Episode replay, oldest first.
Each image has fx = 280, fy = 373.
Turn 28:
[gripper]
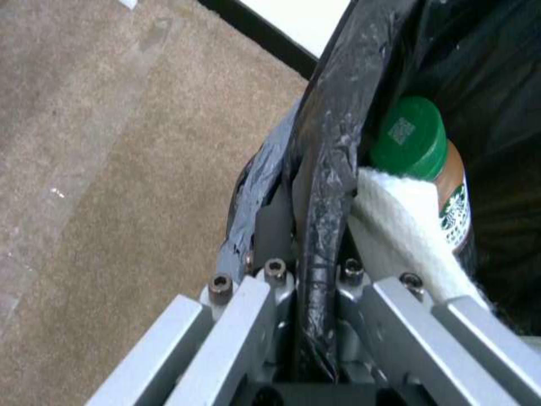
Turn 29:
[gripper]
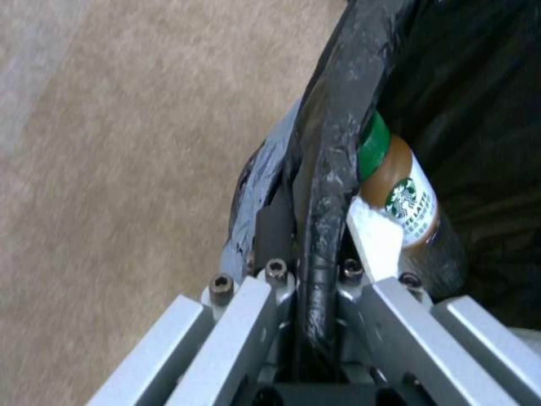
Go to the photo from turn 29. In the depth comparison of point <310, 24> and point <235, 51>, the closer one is point <235, 51>.
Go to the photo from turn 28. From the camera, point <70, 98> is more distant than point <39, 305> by 10.3 centimetres.
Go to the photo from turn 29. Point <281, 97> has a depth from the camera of 52.2 centimetres.
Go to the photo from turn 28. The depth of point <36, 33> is 46.2 centimetres.
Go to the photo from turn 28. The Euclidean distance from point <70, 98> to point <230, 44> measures 33.2 centimetres.
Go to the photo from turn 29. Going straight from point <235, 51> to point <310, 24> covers 18.4 centimetres.
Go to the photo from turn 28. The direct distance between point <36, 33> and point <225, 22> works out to 36.1 centimetres.
